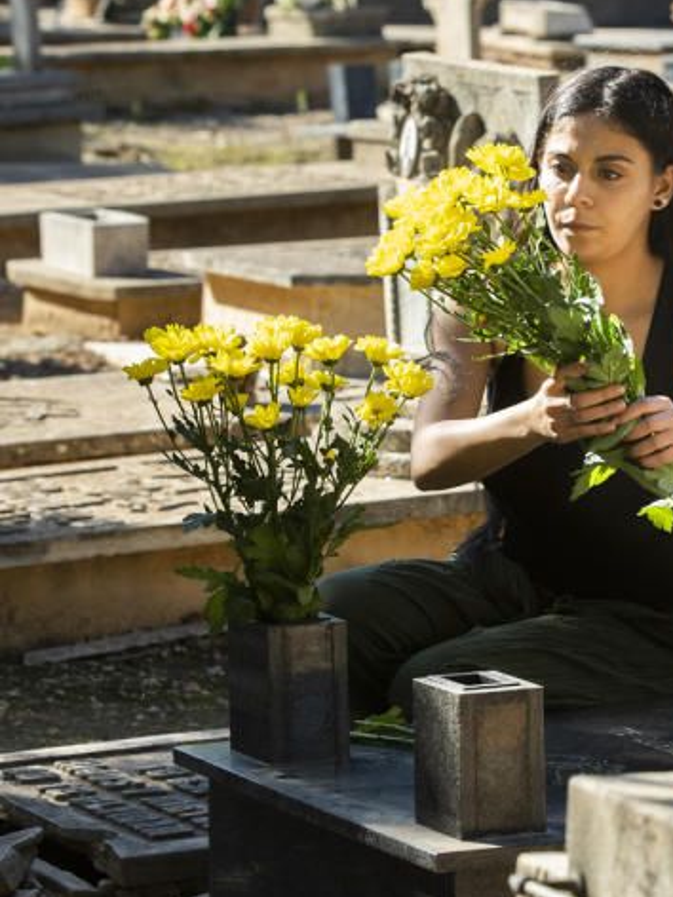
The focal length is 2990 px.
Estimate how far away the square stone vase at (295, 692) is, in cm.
443.4
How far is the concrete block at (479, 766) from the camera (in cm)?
406.2
